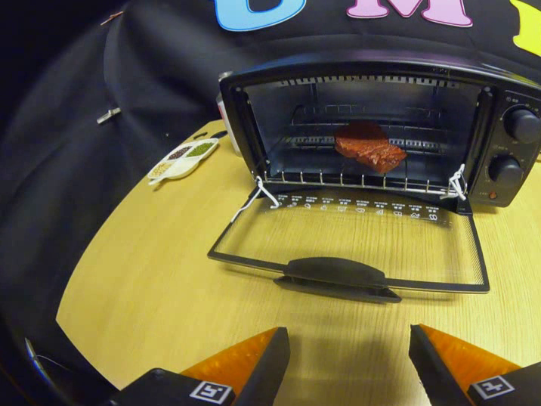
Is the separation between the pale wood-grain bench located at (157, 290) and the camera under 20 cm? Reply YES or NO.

NO.

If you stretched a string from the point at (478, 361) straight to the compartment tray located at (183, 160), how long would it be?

Around 59.1 cm.

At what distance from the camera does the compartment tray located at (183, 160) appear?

Around 53.7 cm.

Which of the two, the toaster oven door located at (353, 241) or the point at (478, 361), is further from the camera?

The toaster oven door located at (353, 241).

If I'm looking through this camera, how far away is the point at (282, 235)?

Around 28.7 cm.

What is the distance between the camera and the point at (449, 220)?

Around 22.7 cm.

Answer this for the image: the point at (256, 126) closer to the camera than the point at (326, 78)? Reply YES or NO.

NO.

